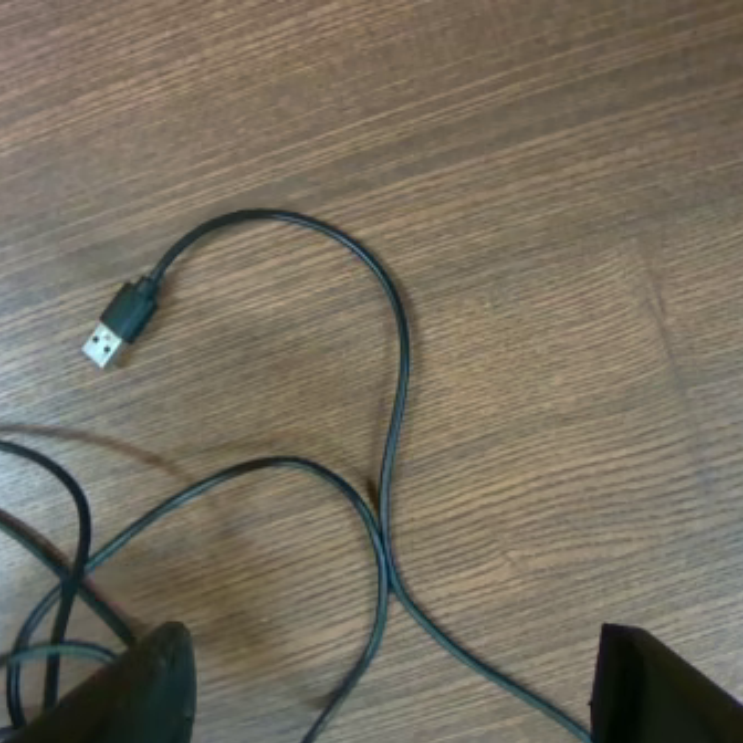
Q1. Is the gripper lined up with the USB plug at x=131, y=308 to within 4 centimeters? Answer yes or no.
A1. No

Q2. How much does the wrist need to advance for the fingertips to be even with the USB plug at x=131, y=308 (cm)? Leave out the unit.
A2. 16.3

